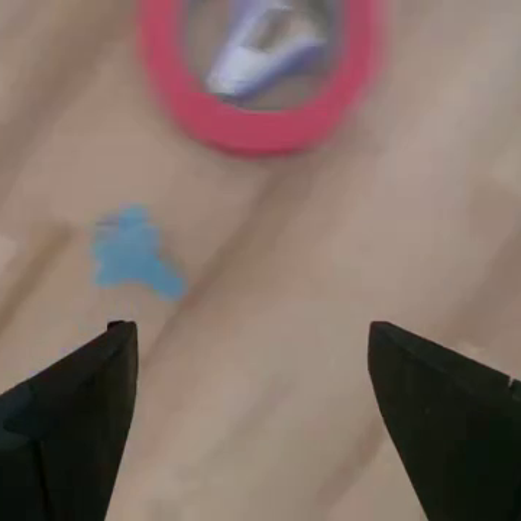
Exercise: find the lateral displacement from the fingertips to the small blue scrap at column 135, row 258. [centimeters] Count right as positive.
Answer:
-4.8
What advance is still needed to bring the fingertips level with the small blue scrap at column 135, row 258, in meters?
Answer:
0.111
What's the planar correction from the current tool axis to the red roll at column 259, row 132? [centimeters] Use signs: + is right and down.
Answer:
(1.1, -3.8)
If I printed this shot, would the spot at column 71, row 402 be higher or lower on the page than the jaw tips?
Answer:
lower
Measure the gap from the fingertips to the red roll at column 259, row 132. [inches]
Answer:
5.8
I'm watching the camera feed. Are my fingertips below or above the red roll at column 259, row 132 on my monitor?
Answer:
below
